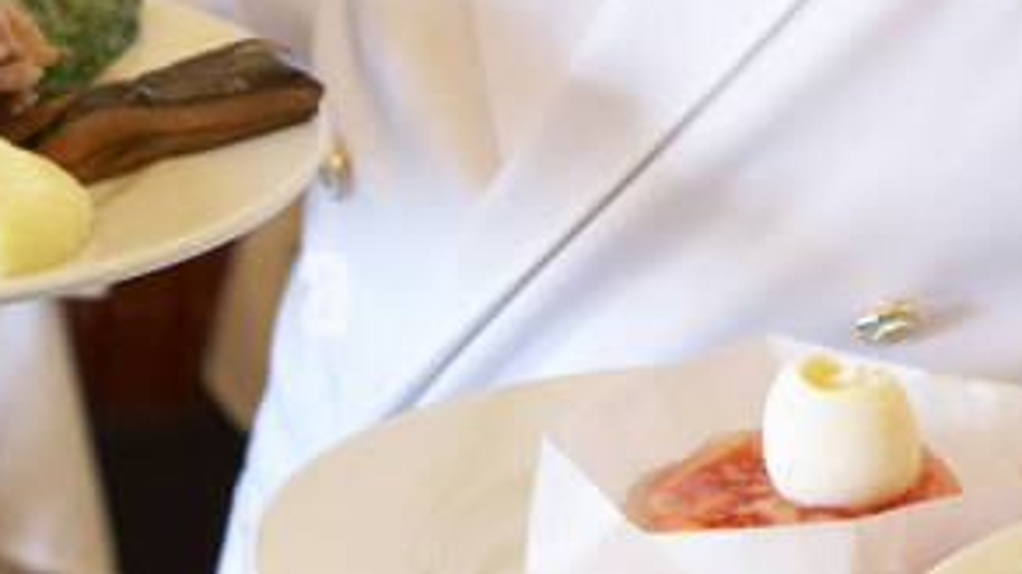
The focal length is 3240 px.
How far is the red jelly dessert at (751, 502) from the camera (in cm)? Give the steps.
Edges: (626, 492), (948, 471)
True size ≈ 13.4 cm
Apparent size = √((948 - 626)² + (492 - 471)²) = 323 px
Distance from the camera = focal length · true size / apparent size = 3240 · 13.4 / 323 = 134.4 cm
